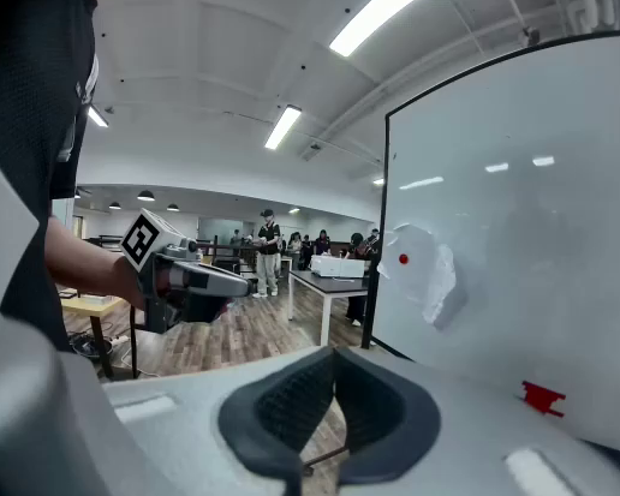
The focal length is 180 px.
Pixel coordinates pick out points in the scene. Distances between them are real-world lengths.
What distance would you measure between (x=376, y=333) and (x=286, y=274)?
4827 mm

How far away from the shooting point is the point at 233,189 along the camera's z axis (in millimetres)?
3868

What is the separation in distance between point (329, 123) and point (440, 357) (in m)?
3.91

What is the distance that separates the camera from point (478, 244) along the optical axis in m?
0.31

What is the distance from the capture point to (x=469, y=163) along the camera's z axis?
33.5 cm

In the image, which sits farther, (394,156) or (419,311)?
(394,156)

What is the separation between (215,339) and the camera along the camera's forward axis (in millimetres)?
2018

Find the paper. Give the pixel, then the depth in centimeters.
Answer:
(430, 274), 41.9 centimeters

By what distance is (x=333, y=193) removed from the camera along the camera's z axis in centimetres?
489.5

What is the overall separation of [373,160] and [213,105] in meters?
3.59

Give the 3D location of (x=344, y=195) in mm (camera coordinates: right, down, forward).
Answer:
(957, -1527, 5034)

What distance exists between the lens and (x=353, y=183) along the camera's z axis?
5.05 meters

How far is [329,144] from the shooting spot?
355.0 centimetres

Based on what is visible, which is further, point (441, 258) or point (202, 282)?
point (441, 258)

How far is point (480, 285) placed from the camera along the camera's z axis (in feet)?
0.99

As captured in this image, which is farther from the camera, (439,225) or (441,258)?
(439,225)

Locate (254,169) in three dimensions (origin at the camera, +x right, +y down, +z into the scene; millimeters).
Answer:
(-1290, -1764, 3948)

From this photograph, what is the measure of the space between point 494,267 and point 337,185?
195.50 inches
